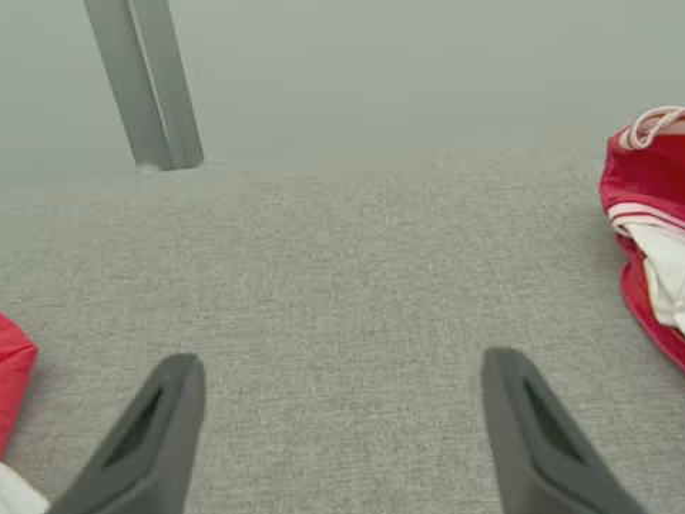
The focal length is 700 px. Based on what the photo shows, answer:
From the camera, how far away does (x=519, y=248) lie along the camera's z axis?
317 mm

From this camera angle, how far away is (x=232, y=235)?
1.143ft

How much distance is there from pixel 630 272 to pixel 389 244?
4.06 inches

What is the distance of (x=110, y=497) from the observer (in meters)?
0.078

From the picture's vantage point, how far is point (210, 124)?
726 millimetres

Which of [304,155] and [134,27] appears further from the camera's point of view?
[304,155]

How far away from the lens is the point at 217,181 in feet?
1.358

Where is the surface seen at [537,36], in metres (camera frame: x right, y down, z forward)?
(0.183, -0.206, 0.685)

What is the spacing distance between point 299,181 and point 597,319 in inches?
7.43

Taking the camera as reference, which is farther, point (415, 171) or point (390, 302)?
point (415, 171)

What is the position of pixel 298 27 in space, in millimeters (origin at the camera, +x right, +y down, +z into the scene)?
(-42, -212, 673)

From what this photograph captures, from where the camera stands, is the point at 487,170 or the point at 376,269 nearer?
the point at 376,269

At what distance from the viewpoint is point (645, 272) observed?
0.878ft

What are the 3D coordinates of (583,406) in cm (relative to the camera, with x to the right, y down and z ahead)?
(8.0, 5.0, 23.4)

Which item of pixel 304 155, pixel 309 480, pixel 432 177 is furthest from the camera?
pixel 304 155

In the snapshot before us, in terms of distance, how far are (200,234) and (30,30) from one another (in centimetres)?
44.6

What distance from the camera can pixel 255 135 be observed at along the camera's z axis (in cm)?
73.3

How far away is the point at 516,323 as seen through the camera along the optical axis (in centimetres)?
27.1

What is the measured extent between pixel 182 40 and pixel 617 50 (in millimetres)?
413

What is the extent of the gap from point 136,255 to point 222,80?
401 mm

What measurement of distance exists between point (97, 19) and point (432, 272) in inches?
20.10

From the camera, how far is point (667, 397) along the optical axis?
0.234m

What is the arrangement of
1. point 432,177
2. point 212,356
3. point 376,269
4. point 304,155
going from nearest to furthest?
point 212,356
point 376,269
point 432,177
point 304,155
